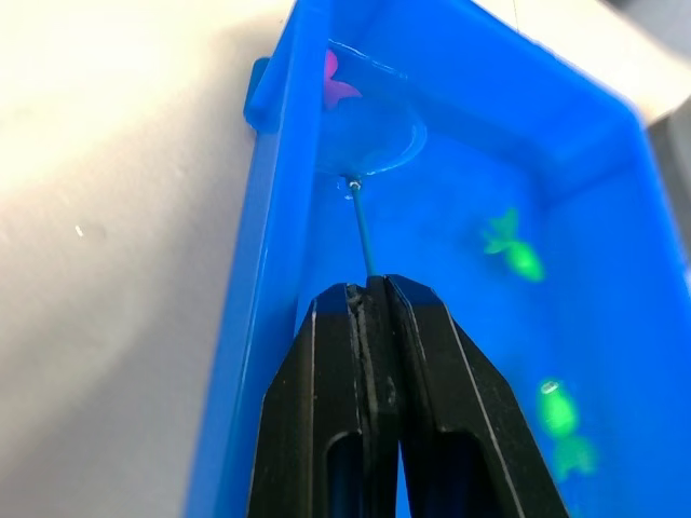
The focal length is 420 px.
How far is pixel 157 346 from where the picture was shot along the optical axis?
143mm

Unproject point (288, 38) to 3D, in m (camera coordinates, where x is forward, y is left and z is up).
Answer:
(0.152, 0.021, 0.079)

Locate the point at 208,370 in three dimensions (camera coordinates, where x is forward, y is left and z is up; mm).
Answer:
(146, 48, -40)

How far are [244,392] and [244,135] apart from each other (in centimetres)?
13.6

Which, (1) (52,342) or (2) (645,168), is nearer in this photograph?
(1) (52,342)

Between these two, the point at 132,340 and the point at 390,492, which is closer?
the point at 390,492

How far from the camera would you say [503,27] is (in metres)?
0.195

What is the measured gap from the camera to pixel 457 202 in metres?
0.223

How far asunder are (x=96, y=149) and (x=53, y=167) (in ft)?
0.055

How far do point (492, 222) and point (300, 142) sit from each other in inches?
5.78

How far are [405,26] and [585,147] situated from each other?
128 mm

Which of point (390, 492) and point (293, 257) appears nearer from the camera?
point (390, 492)

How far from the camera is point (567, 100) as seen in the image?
226 millimetres

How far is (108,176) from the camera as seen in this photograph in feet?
0.518

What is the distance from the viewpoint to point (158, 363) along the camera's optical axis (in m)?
0.141

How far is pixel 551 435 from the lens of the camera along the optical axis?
0.635 feet

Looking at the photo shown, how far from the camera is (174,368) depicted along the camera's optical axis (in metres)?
0.143

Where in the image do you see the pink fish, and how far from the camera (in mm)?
[334, 90], 203 mm
